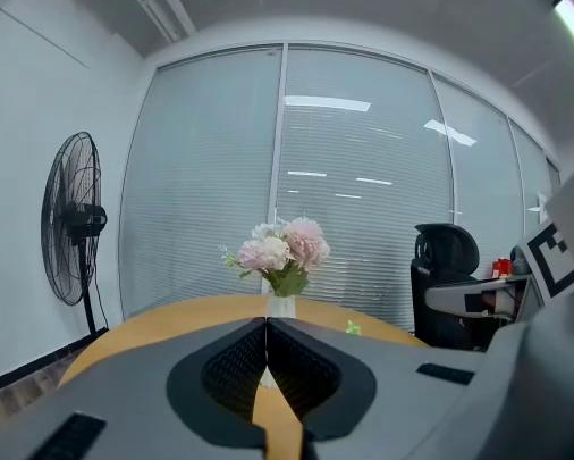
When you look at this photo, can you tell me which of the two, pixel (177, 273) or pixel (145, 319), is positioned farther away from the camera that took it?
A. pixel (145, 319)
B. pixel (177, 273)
B
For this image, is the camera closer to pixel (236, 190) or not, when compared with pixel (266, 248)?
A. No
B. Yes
A
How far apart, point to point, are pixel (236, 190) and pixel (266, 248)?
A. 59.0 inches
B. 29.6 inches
B
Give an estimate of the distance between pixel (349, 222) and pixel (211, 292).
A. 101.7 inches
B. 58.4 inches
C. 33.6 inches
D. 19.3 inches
C
